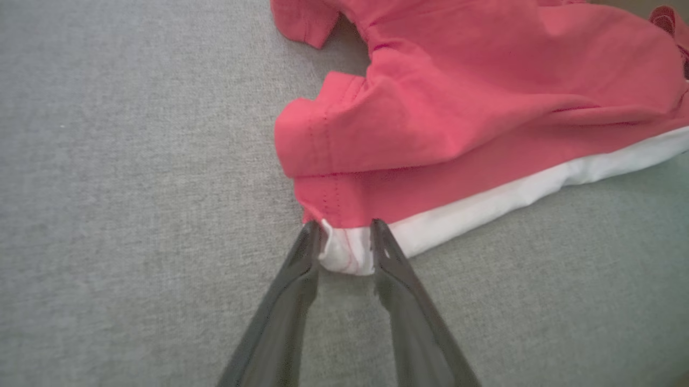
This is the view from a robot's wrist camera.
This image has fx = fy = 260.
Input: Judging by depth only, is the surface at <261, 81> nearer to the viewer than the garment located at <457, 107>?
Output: no
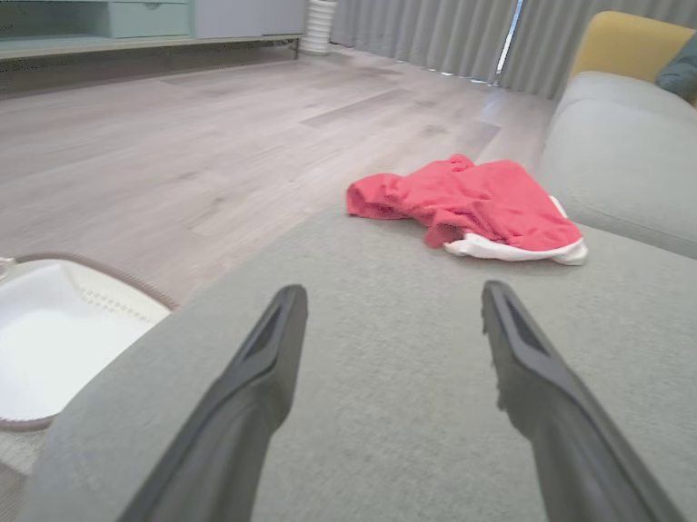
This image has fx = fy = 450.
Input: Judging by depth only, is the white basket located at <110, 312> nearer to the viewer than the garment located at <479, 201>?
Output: no
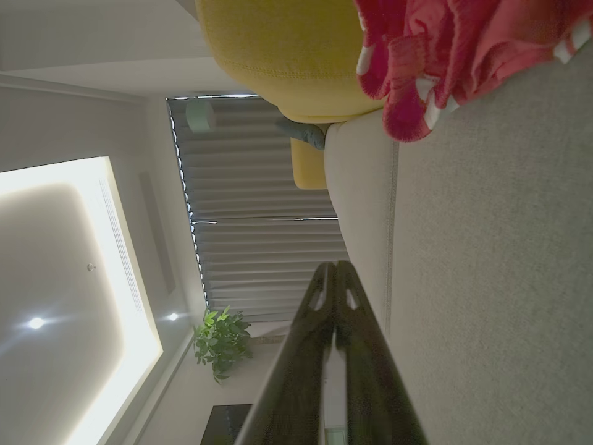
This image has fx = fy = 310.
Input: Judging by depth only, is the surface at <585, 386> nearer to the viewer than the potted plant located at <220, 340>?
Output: yes
